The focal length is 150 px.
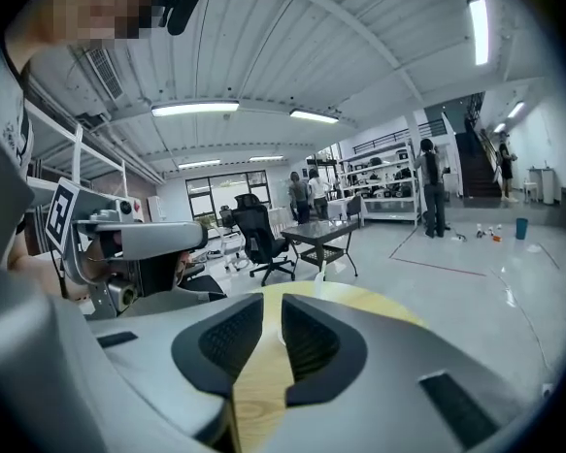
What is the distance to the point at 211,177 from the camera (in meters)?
3.96

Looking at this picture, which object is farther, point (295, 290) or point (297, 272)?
point (297, 272)

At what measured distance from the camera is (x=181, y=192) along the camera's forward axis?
3799 millimetres

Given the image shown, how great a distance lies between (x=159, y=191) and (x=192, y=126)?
106.07 inches

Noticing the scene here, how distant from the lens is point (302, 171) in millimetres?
4922

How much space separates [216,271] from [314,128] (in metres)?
3.92

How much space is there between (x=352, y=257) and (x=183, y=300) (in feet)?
6.33

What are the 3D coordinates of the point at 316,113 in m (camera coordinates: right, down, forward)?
(0.616, -1.965, 2.125)

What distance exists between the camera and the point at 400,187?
257.0 centimetres

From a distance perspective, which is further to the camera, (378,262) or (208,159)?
(208,159)

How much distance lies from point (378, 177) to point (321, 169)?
2.22 metres

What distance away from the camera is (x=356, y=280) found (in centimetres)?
138.4

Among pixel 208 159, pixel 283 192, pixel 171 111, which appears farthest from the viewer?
pixel 283 192

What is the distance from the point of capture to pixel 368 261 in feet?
5.49

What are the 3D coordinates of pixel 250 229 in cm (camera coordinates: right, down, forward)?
(-34.5, 3.3, 154.9)

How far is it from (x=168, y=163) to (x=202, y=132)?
1641mm

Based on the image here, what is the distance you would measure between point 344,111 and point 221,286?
405.9 cm

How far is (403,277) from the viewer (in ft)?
3.90

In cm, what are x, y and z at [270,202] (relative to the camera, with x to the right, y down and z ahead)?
(-42.0, -81.1, 480.4)

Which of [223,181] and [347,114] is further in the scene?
[223,181]

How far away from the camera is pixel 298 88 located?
176.3 centimetres

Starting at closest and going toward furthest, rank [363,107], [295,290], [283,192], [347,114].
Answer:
[295,290] → [363,107] → [347,114] → [283,192]

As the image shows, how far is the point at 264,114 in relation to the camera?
2.36 metres
